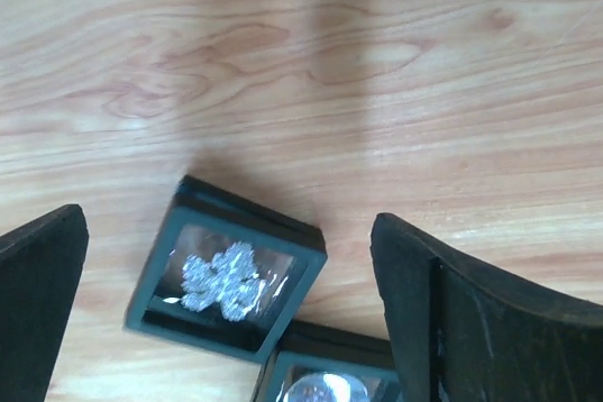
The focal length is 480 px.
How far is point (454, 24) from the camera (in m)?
0.183
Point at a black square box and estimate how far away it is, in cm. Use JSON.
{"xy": [235, 253], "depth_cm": 21.1}
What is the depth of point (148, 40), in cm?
19.4
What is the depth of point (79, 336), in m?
0.255
